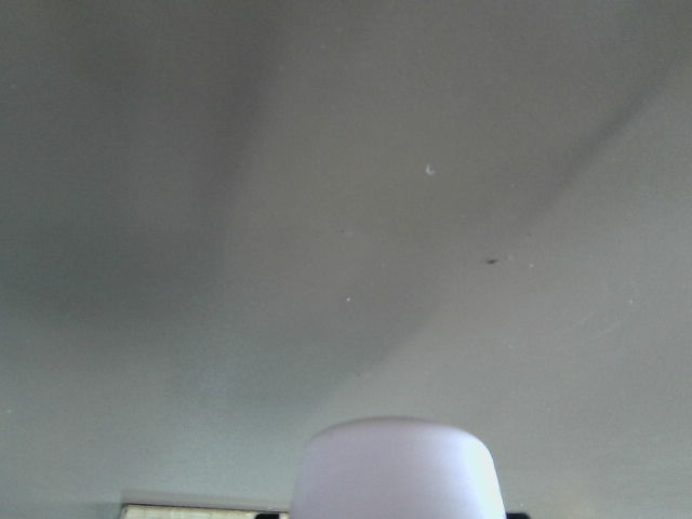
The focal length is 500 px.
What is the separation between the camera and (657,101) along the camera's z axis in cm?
12.9

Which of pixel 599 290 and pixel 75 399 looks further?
pixel 75 399

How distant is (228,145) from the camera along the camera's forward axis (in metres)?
0.136

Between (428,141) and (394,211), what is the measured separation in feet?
0.091

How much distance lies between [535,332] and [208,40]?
0.560 ft

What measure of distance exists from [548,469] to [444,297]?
22.9cm

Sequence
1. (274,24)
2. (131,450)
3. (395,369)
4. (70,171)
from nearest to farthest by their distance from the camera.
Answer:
(274,24) < (70,171) < (395,369) < (131,450)

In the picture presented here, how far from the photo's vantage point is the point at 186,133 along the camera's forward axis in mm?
133

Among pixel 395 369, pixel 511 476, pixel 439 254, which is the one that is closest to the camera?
pixel 439 254

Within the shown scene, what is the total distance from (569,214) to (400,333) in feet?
0.275

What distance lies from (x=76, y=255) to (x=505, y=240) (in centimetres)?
14.5

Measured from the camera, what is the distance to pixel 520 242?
0.556ft

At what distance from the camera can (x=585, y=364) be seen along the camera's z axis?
23.6 centimetres

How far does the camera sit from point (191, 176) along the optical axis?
0.473 ft

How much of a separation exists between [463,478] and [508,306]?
90 millimetres

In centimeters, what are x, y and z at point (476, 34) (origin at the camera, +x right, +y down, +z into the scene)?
(3.0, -5.1, 11.5)

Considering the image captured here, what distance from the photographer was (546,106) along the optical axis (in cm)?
13.0

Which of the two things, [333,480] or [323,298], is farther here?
[323,298]

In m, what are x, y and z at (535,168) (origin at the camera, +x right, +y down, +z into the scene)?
(0.055, -0.026, 0.145)

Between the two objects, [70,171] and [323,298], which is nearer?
[70,171]

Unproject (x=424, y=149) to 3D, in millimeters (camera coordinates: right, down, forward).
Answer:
(21, -30, 139)

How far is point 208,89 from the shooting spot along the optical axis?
12.4 cm

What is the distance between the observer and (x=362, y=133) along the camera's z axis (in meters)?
0.135
